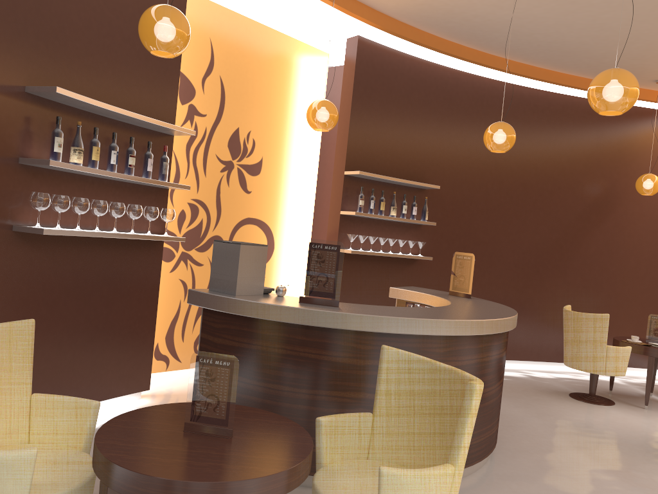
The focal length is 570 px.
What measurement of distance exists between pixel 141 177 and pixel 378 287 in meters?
3.28

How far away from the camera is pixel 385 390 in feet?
9.40

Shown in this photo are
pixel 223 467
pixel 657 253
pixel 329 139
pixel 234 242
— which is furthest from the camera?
pixel 657 253

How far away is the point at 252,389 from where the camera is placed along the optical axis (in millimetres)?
3527

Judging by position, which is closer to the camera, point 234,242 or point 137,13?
point 234,242

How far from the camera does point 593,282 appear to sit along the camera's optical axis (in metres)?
8.03

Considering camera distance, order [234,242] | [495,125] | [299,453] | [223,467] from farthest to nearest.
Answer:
[495,125] > [234,242] > [299,453] > [223,467]

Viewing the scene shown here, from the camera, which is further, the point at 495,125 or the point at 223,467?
the point at 495,125

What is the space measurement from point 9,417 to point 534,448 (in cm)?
383

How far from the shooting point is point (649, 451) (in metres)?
4.82

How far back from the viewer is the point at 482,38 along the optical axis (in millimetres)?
6610

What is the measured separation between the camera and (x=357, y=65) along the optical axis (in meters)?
6.38

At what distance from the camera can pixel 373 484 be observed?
2540 millimetres

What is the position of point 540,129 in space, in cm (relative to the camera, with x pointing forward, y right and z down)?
(775, 288, -160)

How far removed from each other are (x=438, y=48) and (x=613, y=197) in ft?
11.3

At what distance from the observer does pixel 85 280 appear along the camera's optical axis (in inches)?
163

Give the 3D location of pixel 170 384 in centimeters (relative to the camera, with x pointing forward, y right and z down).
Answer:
(538, -149, 129)

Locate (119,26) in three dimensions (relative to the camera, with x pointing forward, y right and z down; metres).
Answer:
(4.19, -1.54, -1.62)

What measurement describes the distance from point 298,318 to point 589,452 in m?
2.91

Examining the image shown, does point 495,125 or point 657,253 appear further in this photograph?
point 657,253

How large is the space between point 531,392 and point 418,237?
7.31 ft

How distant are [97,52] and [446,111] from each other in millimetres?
4452

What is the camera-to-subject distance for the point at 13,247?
357 centimetres
